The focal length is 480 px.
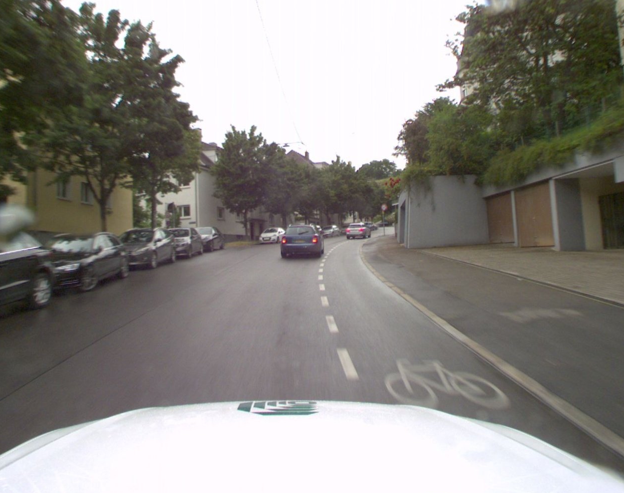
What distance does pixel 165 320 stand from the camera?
7.27 meters

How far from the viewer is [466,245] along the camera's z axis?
75.3ft

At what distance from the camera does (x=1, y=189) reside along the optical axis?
11846 mm

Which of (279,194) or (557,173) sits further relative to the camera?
(279,194)

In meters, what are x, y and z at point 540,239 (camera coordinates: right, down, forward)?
(8.52, -0.31, 19.20)

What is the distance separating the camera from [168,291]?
10.5 metres

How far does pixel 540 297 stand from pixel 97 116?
1518cm

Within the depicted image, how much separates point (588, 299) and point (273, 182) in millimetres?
39000

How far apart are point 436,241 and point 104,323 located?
1876cm

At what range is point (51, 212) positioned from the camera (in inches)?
809

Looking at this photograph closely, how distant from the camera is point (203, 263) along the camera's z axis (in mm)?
18443

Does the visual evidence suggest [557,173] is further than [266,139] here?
No

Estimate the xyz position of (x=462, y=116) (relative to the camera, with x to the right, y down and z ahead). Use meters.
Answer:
(7.65, -6.67, 25.36)

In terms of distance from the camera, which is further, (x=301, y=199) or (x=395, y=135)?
(x=301, y=199)

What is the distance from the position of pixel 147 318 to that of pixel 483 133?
2360cm

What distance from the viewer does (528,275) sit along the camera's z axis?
11.3 m

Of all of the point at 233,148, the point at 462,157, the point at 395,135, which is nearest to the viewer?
the point at 462,157

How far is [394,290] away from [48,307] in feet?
22.6

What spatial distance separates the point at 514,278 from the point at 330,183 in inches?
2277

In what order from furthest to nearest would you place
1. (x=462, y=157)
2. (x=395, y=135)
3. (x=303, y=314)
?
(x=395, y=135), (x=462, y=157), (x=303, y=314)

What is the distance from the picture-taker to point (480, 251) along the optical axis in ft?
61.2

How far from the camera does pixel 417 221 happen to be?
2353 cm

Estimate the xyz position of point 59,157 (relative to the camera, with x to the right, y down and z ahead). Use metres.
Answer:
(-9.97, -3.45, 17.95)
